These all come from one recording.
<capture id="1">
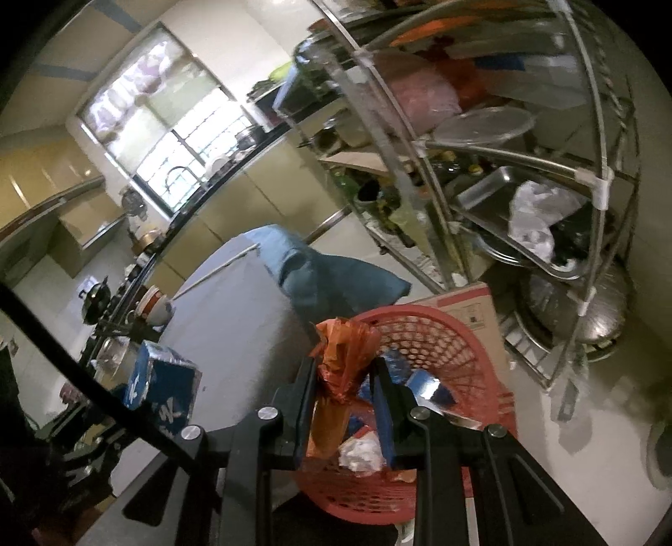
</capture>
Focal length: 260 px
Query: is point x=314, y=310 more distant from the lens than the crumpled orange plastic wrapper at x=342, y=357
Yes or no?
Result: Yes
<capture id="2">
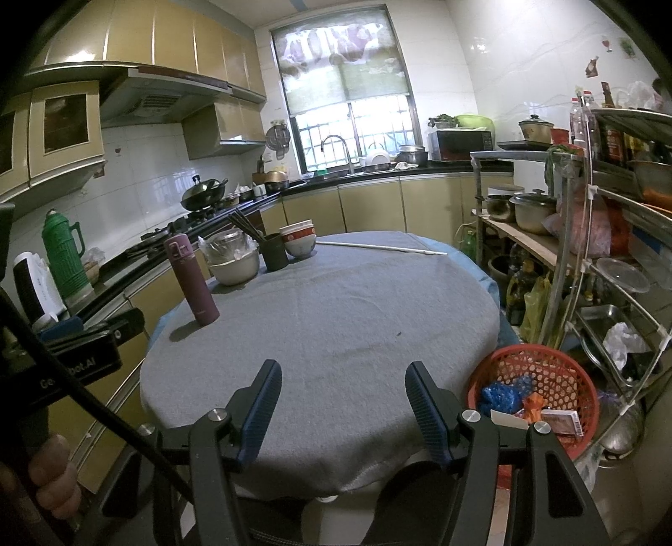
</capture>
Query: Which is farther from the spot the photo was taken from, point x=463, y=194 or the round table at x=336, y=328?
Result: Point x=463, y=194
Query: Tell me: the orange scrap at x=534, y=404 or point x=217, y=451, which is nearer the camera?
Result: Point x=217, y=451
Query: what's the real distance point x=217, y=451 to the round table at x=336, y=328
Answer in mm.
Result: 399 mm
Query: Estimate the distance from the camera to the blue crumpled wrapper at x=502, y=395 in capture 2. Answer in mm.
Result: 338 mm
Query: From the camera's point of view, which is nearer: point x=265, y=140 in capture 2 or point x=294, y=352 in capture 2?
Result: Point x=294, y=352 in capture 2
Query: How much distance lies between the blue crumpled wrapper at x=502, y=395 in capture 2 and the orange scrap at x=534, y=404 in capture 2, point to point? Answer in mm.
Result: 78 mm
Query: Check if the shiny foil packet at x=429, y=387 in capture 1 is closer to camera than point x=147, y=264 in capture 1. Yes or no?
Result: Yes
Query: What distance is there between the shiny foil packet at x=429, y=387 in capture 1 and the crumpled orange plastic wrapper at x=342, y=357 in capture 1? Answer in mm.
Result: 231 mm
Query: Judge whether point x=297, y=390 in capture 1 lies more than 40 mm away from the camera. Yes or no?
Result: Yes
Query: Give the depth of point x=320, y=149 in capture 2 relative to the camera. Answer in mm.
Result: 2203 mm
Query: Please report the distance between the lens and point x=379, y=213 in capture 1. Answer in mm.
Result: 921 mm
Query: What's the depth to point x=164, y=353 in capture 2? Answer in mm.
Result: 486 mm
